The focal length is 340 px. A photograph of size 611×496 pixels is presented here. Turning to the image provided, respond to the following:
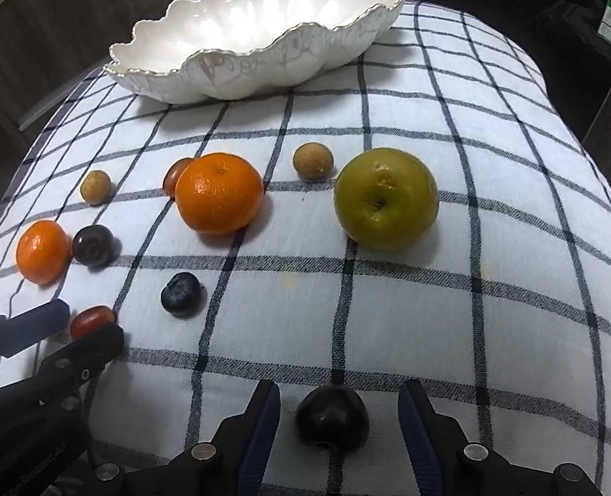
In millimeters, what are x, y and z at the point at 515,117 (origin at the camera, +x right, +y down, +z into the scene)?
(156, -107, 209)

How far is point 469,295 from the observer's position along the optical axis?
0.470 ft

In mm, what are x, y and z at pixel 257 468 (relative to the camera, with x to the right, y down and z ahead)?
(-13, 53, 69)

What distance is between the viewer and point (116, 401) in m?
0.14

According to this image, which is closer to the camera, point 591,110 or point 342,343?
point 342,343

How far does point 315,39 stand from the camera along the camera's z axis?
19.3cm

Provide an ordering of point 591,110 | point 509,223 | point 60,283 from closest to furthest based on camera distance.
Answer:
point 509,223 < point 60,283 < point 591,110

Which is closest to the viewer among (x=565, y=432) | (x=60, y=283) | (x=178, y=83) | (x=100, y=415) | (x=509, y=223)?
(x=565, y=432)

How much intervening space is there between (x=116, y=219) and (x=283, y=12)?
1.056 ft

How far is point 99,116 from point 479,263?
0.39 meters

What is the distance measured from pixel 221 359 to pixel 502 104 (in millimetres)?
268

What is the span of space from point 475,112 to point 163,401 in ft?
0.90

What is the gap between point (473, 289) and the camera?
5.70 inches

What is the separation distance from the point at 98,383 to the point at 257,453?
0.408 feet

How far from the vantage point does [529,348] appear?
12.0 cm

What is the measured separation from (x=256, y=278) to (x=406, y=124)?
0.483ft

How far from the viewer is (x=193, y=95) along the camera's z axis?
23.6 cm

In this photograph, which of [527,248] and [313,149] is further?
[313,149]

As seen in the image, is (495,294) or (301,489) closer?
(301,489)

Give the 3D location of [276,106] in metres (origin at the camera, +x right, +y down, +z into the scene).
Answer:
(-0.025, -0.113, 0.252)

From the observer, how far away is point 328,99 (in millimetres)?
248

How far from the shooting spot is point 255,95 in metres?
0.27

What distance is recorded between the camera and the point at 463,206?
172mm
